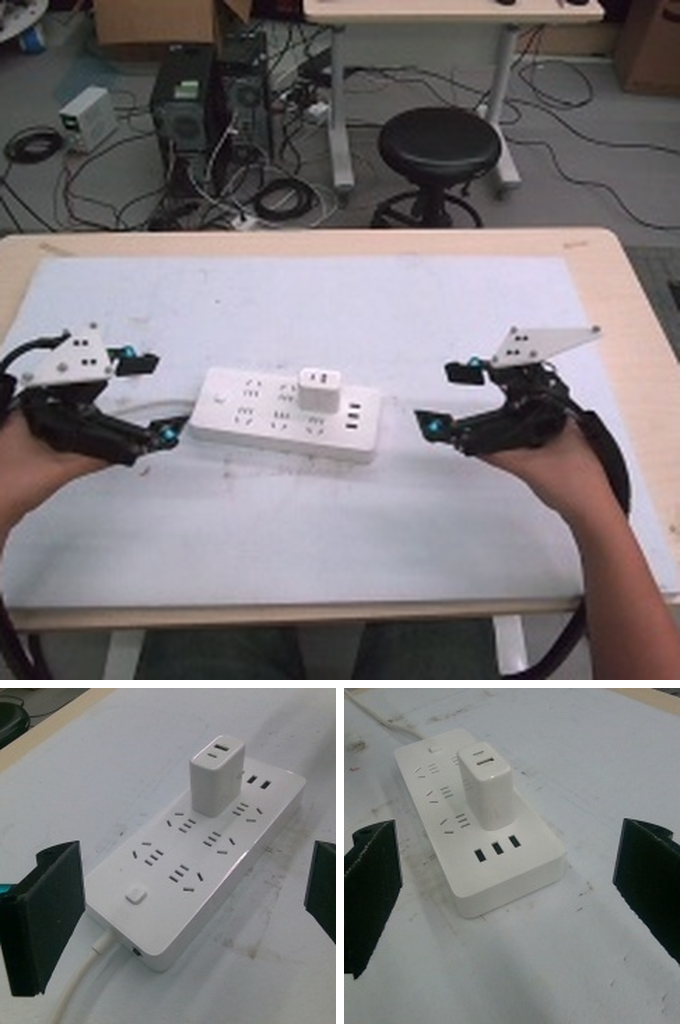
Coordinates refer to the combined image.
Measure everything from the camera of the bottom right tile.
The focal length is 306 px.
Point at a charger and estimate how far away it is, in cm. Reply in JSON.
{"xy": [487, 787], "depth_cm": 20.5}
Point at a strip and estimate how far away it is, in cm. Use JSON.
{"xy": [466, 870], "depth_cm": 21.3}
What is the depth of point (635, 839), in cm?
9.9
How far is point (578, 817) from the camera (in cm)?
27.4
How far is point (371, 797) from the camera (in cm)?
33.0
